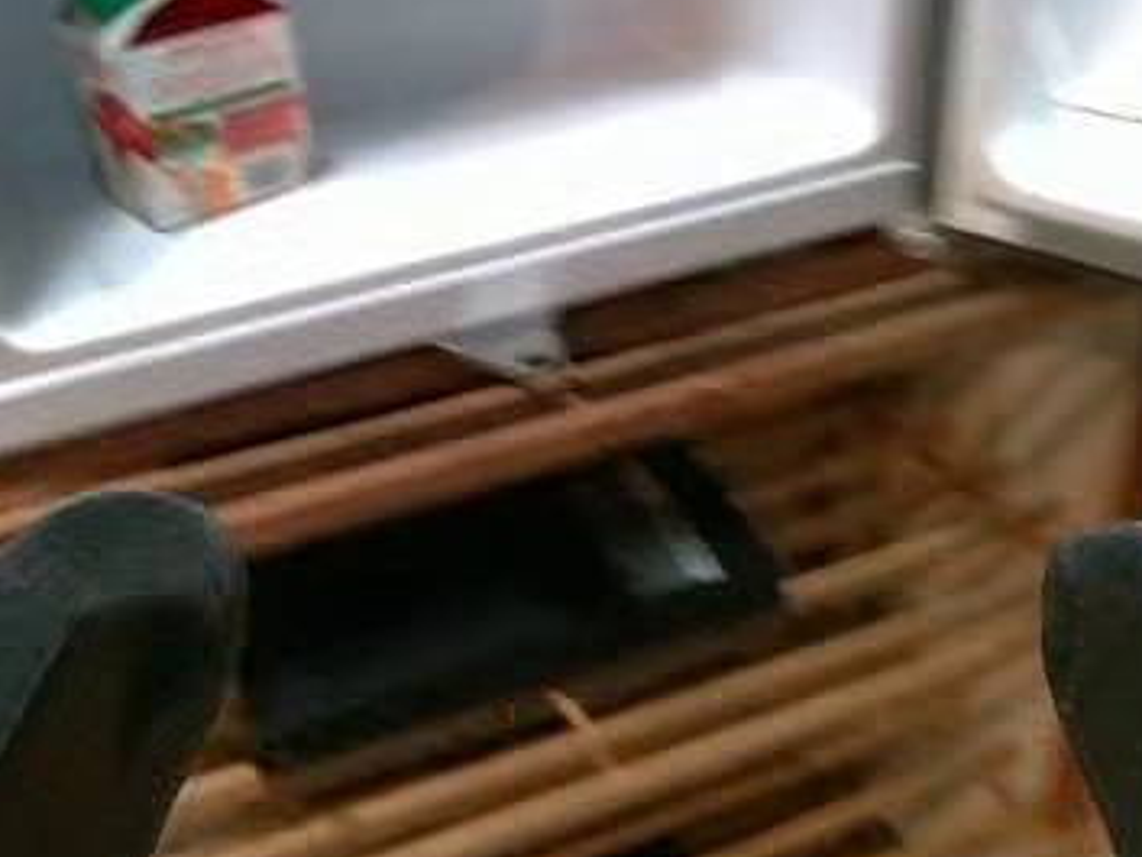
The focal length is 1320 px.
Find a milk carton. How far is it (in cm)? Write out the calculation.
Pixel: (192, 82)
Edges: (82, 96), (296, 42)
Apparent span = √((296 − 82)² + (96 − 42)²) = 221 px
Actual span ≈ 8.2 cm
Depth = focal length × actual span / apparent span = 1320 × 8.2 / 221 = 49.0 cm
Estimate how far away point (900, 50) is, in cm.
50.6
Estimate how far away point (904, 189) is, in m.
0.529
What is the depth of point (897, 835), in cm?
80.2
